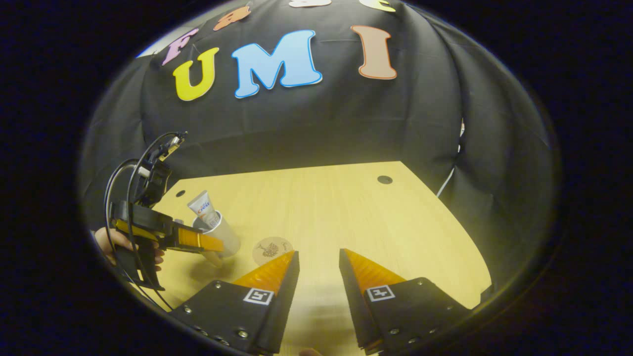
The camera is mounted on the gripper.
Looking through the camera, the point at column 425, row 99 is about 41 centimetres away.
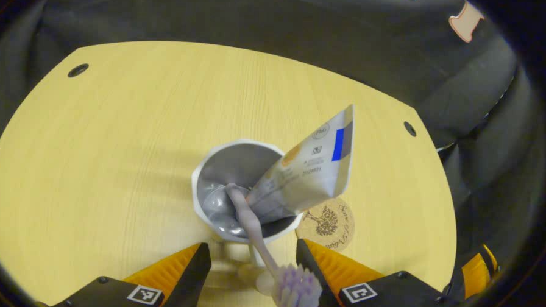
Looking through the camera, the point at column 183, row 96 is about 31 centimetres away.
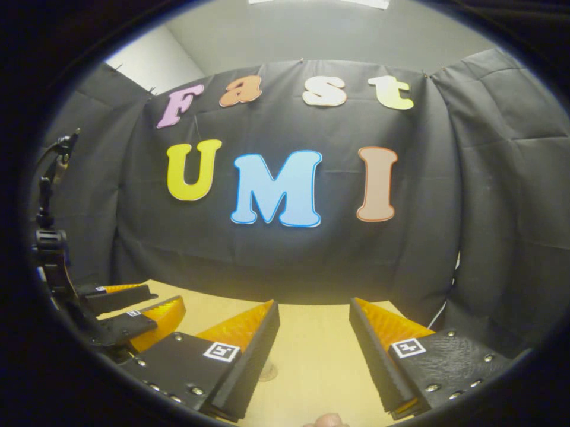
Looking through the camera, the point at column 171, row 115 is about 87 centimetres away.
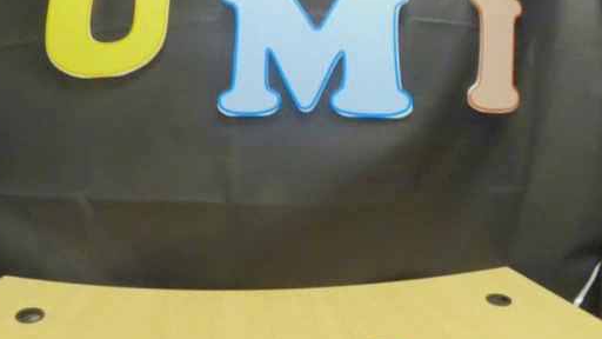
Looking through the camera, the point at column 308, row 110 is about 67 centimetres away.
